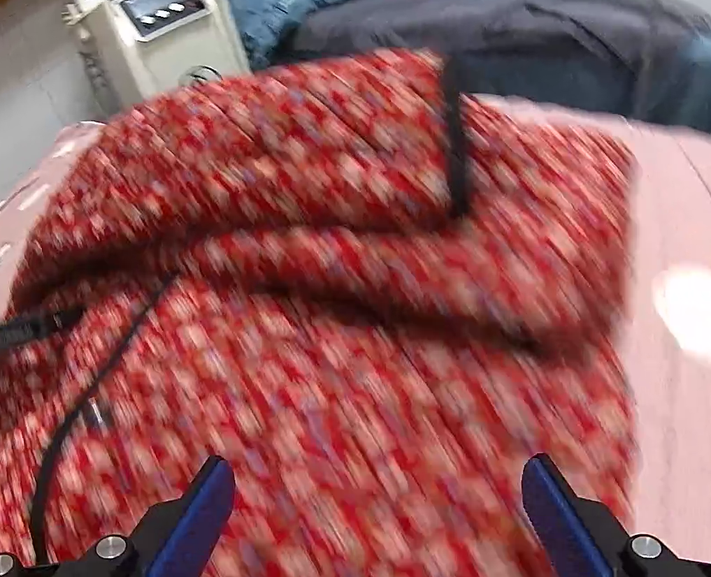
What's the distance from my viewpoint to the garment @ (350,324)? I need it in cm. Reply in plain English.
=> Estimated at 20.1 centimetres.
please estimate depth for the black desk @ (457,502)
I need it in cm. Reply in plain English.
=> I don't see any black desk in this image.
